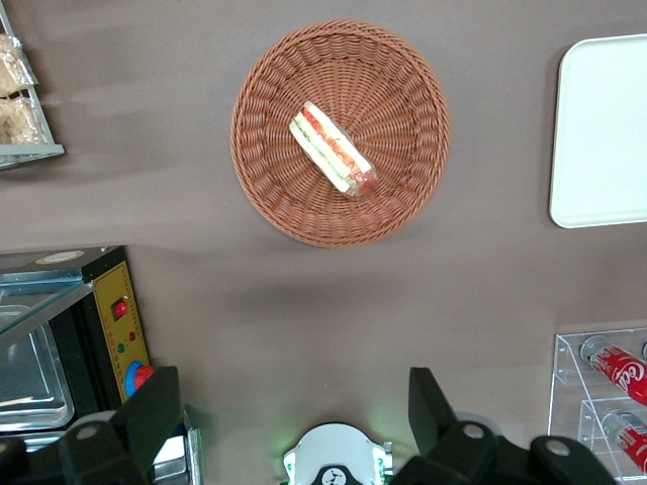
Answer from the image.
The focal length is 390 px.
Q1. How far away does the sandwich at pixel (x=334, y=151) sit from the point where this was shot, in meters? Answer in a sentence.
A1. Looking through the camera, the sandwich at pixel (x=334, y=151) is about 0.484 meters away.

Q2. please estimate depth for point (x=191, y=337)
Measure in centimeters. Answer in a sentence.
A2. The depth of point (x=191, y=337) is 66.4 centimeters.

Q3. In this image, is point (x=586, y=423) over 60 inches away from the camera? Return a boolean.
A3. False

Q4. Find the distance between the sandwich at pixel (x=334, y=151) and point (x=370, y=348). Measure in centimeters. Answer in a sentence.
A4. A string stretched from the sandwich at pixel (x=334, y=151) to point (x=370, y=348) would measure 35.2 centimeters.

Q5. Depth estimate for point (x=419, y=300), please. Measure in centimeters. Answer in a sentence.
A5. The distance from the camera to point (x=419, y=300) is 64.6 centimeters.

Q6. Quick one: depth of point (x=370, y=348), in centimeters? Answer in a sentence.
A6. From the viewpoint of this photo, point (x=370, y=348) is 67.0 centimeters away.

